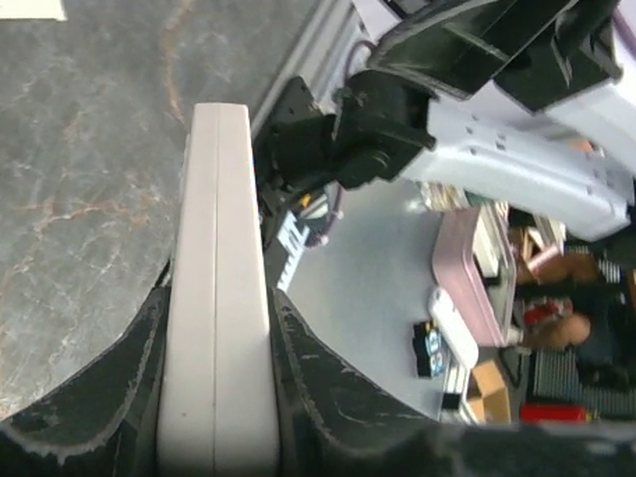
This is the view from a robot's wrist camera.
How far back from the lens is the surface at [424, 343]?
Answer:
0.800 m
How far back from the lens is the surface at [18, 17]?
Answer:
0.354 m
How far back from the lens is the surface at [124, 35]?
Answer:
0.432 m
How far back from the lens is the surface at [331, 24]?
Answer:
0.723 m
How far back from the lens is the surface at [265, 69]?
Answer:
0.591 m
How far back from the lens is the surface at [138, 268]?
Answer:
0.422 m
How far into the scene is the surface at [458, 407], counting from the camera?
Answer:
0.855 m
